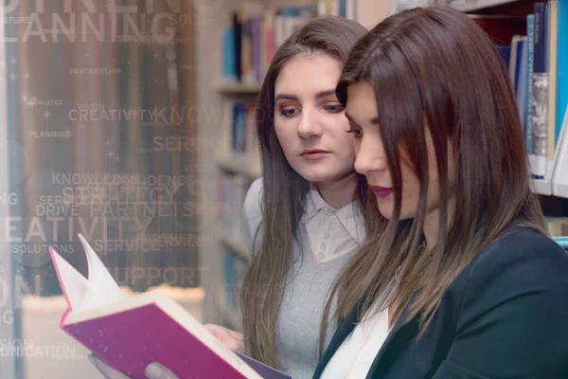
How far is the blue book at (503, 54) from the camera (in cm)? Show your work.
Opposite edges: (506, 45), (506, 67)
Real size ≈ 4.2 cm
Size in the image = 67 - 45 = 22 px
Focal length ≈ 700 px
Depth = focal length · real size / size in the image = 700 · 4.2 / 22 = 133.6 cm
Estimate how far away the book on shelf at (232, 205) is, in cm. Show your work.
Opposite edges: (236, 173), (228, 238)
Real size ≈ 21.4 cm
Size in the image = √((236 - 228)² + (238 - 173)²) = 65 px
Depth = focal length · real size / size in the image = 700 · 21.4 / 65 = 230.5 cm
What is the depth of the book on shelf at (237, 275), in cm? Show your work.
Opposite edges: (235, 251), (235, 311)
Real size ≈ 19.1 cm
Size in the image = 311 - 251 = 60 px
Depth = focal length · real size / size in the image = 700 · 19.1 / 60 = 222.8 cm
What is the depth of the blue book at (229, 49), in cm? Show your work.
Opposite edges: (229, 26), (228, 78)
Real size ≈ 16.8 cm
Size in the image = √((229 - 228)² + (78 - 26)²) = 52 px
Depth = focal length · real size / size in the image = 700 · 16.8 / 52 = 226.2 cm
